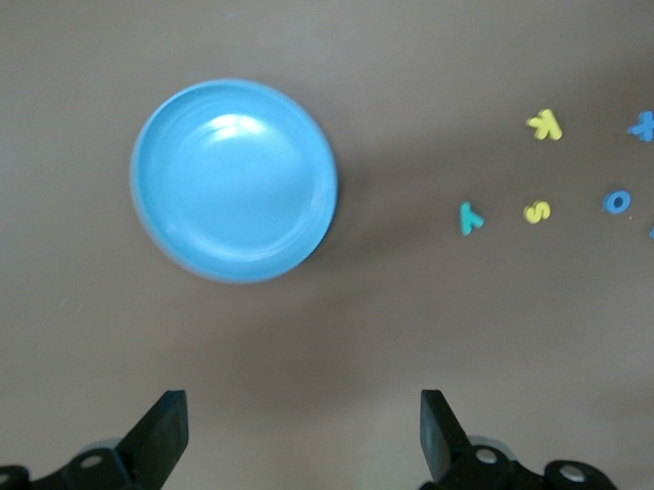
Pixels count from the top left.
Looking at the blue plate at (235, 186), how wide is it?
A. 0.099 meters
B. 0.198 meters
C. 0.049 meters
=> B
